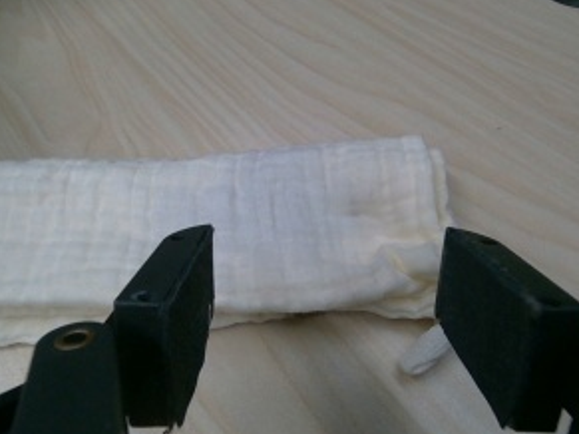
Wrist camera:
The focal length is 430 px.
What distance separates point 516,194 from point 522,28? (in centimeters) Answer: Measured point to point, point 516,194 and point 522,28 are 11.1 cm apart.
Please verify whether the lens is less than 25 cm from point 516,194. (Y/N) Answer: Y
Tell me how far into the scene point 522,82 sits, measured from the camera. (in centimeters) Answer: From where the picture was taken, point 522,82 is about 20.7 cm away.
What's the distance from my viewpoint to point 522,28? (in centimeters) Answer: In this image, the depth of point 522,28 is roughly 22.9 cm.
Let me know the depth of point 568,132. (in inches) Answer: The estimated depth of point 568,132 from the camera is 7.4 in.
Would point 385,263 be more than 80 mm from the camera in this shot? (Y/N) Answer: Y
